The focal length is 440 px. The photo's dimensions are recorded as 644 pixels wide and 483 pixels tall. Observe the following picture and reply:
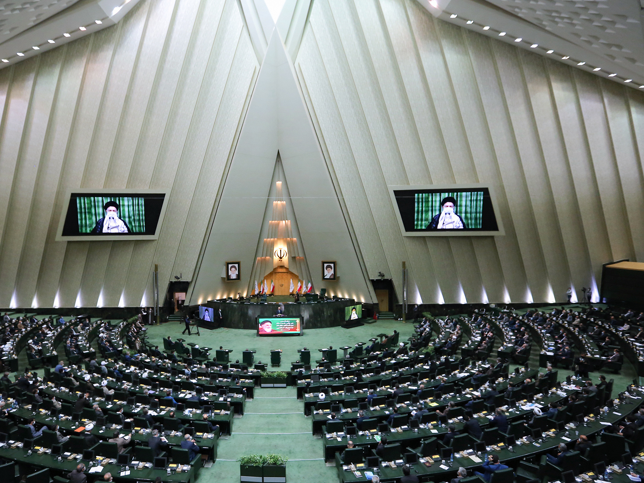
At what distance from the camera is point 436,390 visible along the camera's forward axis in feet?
38.4

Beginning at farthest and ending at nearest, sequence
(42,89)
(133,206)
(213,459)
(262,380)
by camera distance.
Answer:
(133,206) → (42,89) → (262,380) → (213,459)

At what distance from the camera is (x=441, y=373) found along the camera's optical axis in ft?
44.5

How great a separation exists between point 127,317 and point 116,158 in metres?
9.46

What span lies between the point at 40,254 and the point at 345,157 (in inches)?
695

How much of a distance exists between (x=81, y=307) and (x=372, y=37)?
21.7m

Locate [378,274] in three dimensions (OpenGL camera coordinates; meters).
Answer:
(3.36, -2.00, -27.08)

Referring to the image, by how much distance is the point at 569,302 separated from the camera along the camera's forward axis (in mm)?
25872

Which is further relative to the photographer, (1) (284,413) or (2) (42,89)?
(2) (42,89)

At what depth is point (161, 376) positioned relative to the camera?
42.1 ft

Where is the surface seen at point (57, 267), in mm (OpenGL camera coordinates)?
(-14921, -1462, -23371)

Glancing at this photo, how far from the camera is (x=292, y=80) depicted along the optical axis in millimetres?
23449

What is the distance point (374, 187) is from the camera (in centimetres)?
2480

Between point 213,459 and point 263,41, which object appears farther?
point 263,41

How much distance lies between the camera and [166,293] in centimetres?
2589

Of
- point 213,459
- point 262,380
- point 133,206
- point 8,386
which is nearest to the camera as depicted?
point 213,459

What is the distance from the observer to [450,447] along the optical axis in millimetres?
8594

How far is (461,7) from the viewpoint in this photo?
17577mm

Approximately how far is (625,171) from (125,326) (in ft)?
83.2

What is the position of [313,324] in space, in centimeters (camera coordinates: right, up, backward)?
(-53, -464, -2474)

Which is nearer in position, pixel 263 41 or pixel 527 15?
pixel 527 15

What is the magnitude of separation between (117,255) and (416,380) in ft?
61.3

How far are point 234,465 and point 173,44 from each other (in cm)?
1917
